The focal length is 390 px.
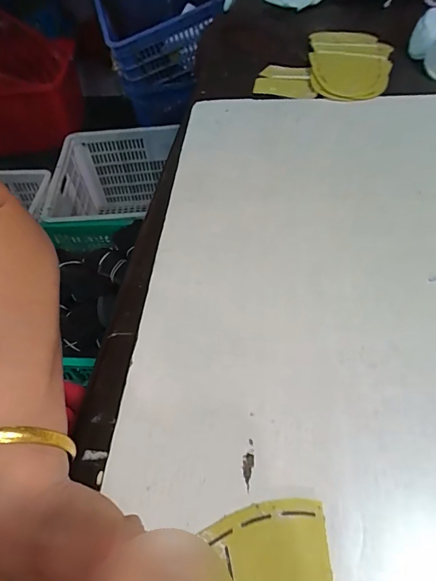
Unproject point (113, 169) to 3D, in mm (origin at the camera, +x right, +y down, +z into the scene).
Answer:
(-384, -446, 1455)

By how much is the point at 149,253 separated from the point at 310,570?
2.806 feet

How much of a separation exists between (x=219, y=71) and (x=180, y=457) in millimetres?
697

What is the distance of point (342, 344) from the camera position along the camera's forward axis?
28.2 cm

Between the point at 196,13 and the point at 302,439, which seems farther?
the point at 196,13

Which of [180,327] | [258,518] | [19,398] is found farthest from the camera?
[180,327]

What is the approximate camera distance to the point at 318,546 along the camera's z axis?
20.5 centimetres

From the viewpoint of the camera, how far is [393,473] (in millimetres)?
227

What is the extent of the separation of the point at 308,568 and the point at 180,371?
135 millimetres

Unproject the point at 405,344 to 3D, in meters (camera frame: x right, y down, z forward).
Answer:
(0.133, 0.039, 0.280)

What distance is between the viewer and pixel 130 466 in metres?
0.238

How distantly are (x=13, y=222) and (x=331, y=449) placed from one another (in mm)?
255

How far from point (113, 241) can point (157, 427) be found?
886mm

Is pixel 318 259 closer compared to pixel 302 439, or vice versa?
pixel 302 439

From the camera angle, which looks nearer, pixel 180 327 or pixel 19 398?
pixel 19 398

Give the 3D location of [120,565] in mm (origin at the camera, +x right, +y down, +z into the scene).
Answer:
(-37, 105, 150)

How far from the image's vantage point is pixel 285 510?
216 mm

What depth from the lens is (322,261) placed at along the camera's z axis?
1.094 feet

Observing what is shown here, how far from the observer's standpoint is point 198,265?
1.099 ft

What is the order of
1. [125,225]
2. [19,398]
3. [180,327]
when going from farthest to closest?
[125,225], [180,327], [19,398]

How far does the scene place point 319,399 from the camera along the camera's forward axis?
258mm

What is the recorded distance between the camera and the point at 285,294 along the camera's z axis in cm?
31.6

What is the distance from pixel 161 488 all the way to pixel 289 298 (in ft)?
0.536
